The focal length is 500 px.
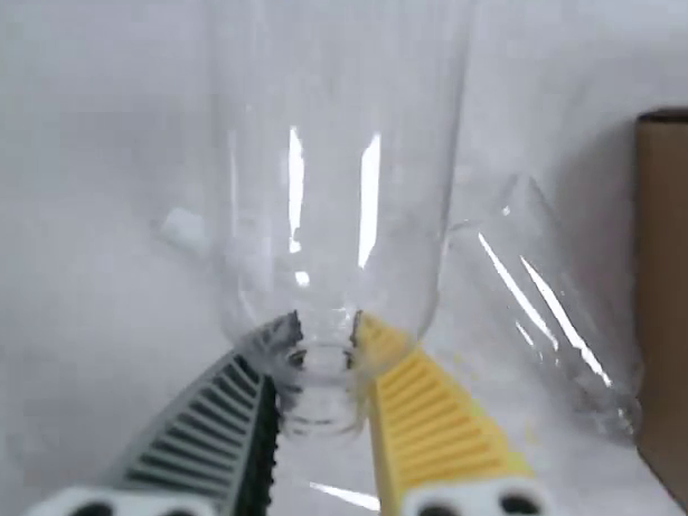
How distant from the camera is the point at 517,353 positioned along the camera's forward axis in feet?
0.697

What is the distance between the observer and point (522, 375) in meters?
0.215

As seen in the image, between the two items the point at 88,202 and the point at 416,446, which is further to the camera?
the point at 88,202

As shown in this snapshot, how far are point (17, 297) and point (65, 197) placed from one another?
4.8 cm

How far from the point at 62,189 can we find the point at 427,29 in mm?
146

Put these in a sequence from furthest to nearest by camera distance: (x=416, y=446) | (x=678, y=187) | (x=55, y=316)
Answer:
(x=55, y=316) > (x=678, y=187) > (x=416, y=446)

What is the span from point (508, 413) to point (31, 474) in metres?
0.217

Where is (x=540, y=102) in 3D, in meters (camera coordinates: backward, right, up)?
(-0.184, 0.071, 0.056)

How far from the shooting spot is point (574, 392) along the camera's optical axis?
21.8 centimetres

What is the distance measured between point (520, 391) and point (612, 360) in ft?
0.130

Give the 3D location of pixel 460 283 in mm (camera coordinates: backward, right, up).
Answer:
(-203, 47, -10)

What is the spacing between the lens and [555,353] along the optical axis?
212 millimetres

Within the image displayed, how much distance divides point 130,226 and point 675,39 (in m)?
0.211

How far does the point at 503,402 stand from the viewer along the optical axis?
21.9 centimetres

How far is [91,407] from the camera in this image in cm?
22.1

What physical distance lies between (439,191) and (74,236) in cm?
14.2

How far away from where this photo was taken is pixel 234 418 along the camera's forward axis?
96 millimetres

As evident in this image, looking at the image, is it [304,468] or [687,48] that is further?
[304,468]

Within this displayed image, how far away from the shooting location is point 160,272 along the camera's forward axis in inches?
7.99

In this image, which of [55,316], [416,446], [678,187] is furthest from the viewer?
[55,316]

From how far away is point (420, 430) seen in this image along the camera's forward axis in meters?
0.096

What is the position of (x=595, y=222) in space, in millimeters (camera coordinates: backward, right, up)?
(-196, 98, 14)

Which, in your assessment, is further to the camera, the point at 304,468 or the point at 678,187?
the point at 304,468
